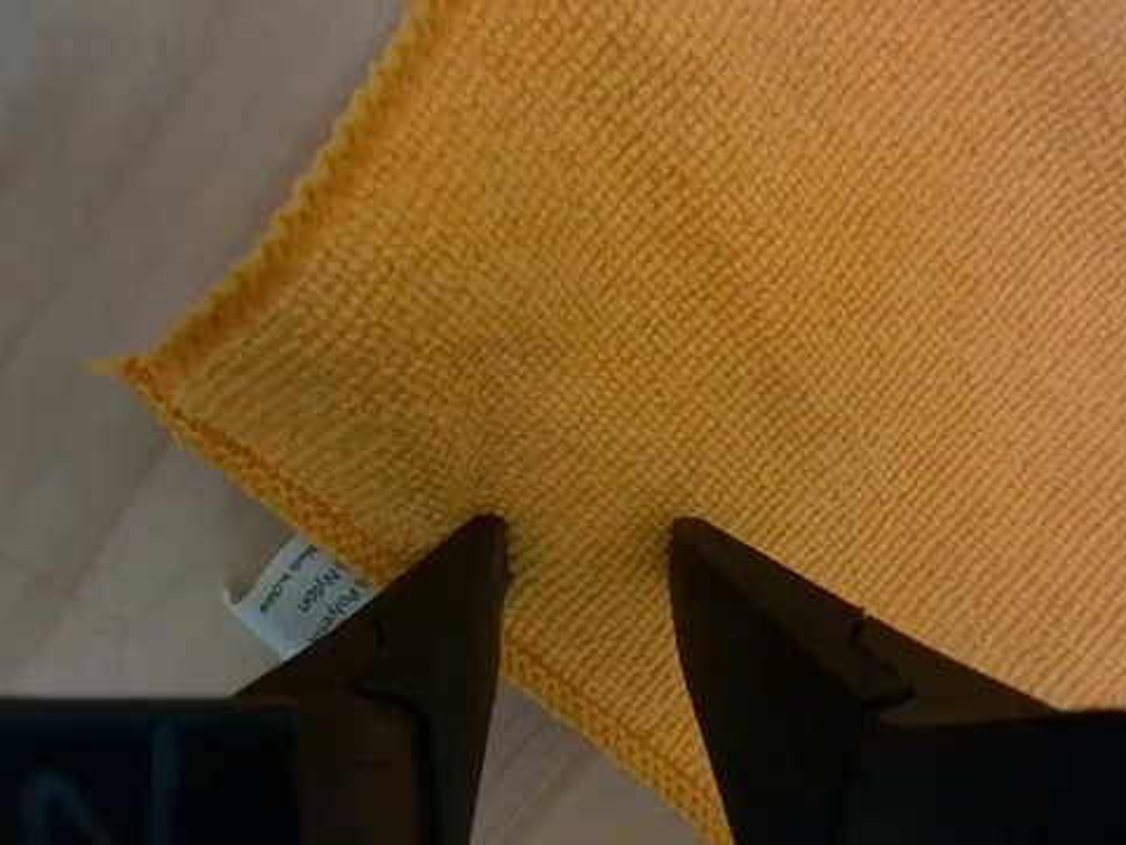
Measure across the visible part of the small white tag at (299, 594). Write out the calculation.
Real span ≈ 1.4 cm
Opposite edges: (255, 631), (339, 563)
Apparent span = sqrt((339 - 255)^2 + (631 - 563)^2) = 108 px
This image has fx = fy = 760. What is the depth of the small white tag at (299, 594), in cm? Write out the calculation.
Distance = focal length * real span / apparent span = 760 * 1.4 / 108 = 9.9 cm
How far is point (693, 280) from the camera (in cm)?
10.2
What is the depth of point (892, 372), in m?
0.11
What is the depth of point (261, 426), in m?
0.09
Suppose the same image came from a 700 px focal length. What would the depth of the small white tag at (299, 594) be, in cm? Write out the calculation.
Distance = focal length * real span / apparent span = 700 * 1.4 / 108 = 9.1 cm
